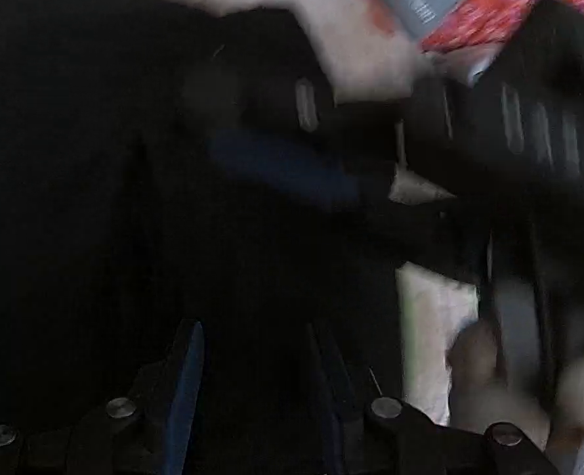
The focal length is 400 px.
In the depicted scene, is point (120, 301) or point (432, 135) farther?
point (120, 301)

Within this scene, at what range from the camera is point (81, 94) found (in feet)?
0.364

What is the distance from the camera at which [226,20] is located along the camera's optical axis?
16.8 cm

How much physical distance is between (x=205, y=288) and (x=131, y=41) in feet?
0.311

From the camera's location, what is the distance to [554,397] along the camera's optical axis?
0.104 meters

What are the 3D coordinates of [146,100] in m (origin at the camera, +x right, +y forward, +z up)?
(-0.051, 0.130, 0.049)

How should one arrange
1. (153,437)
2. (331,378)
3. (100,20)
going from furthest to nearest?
(100,20) > (331,378) > (153,437)

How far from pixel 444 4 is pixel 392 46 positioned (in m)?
0.158

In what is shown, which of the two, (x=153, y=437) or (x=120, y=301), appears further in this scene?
(x=120, y=301)

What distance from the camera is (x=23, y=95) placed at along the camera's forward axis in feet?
0.313

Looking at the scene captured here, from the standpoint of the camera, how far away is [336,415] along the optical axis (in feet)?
0.263

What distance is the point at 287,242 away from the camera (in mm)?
169

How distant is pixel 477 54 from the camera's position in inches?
24.55

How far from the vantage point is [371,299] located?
0.700ft

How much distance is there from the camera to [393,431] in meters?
0.073

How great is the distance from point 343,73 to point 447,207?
16.1cm

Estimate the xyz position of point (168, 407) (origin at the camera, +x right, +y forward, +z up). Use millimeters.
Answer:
(-26, 78, -37)

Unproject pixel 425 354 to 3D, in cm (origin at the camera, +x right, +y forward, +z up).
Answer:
(10.1, 28.3, -8.7)

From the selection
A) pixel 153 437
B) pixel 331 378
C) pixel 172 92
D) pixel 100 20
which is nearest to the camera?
pixel 153 437

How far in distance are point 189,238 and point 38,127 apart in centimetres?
6.3

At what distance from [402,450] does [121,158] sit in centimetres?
11.4

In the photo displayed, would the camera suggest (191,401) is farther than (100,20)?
No

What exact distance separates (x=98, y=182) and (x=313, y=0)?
0.233 m
